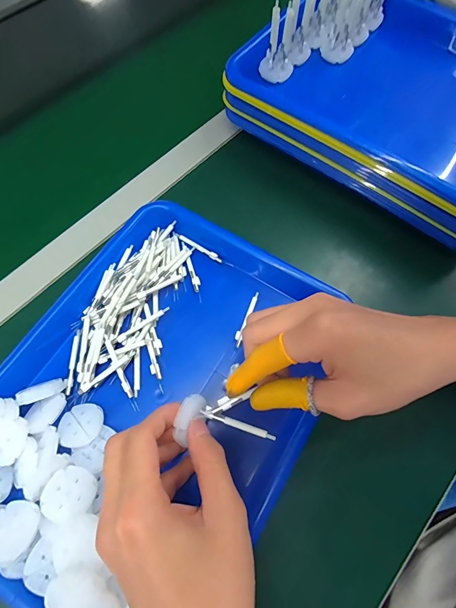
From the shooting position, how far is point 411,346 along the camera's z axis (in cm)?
19.7

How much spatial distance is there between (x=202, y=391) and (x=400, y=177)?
27.0cm

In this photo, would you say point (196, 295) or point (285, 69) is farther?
point (285, 69)

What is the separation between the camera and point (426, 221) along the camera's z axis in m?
0.33

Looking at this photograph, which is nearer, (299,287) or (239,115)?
(299,287)

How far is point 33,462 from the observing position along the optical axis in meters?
0.25

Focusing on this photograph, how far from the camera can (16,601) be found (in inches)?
8.56

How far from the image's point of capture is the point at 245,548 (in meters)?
0.19

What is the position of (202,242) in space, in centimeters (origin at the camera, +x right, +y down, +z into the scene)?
(-2.7, -6.5, 34.7)

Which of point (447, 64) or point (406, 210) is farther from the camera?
point (447, 64)

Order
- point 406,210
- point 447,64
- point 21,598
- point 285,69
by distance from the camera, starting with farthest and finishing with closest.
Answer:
point 447,64
point 285,69
point 406,210
point 21,598

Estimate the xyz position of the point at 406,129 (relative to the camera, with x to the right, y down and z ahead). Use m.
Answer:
(0.271, -0.265, 0.499)

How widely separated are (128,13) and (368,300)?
7.934 feet

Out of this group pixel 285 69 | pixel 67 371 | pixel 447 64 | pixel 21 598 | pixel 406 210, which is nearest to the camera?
pixel 21 598

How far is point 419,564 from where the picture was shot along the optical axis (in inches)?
13.57

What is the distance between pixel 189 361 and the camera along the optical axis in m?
0.30

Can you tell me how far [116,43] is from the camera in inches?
77.06

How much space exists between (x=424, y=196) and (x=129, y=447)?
32.4 cm

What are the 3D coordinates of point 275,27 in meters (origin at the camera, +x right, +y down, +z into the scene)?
(0.048, -0.280, 0.332)

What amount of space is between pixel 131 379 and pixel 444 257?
1.124ft

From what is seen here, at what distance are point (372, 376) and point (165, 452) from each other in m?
0.15

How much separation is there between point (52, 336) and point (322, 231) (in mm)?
337

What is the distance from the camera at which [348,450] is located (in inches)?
12.49
